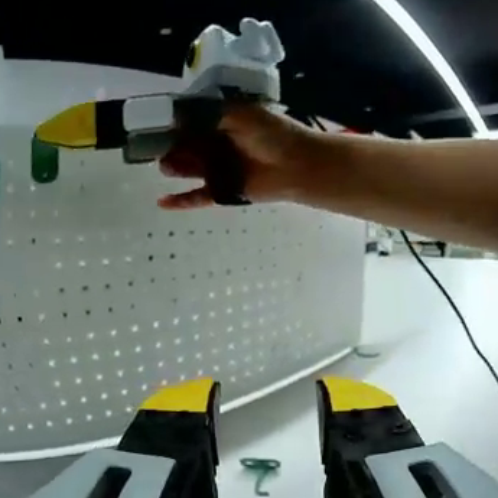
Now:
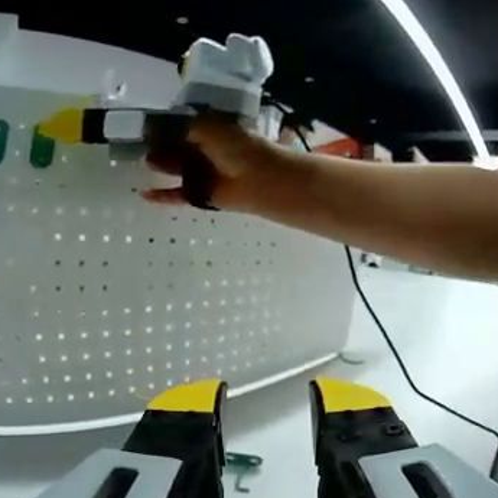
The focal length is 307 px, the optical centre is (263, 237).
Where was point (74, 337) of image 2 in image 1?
[86, 359]
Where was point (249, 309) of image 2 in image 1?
[256, 314]
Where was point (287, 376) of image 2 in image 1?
[302, 376]
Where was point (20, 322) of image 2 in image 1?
[33, 350]
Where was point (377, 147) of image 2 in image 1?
[376, 134]
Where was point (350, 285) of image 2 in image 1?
[361, 276]
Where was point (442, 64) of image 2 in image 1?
[430, 45]
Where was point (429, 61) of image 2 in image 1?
[417, 43]
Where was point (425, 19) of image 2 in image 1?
[407, 2]
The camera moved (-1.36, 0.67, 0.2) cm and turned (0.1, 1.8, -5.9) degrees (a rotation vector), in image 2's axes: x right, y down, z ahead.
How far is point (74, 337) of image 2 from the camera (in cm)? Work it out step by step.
Same point in image 1: (86, 359)
Lens distortion: too large to triangulate
Estimated depth ≈ 26.5 cm
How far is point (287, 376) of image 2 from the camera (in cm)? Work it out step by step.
Same point in image 1: (302, 376)
Lens distortion: too large to triangulate
Estimated depth ≈ 49.0 cm
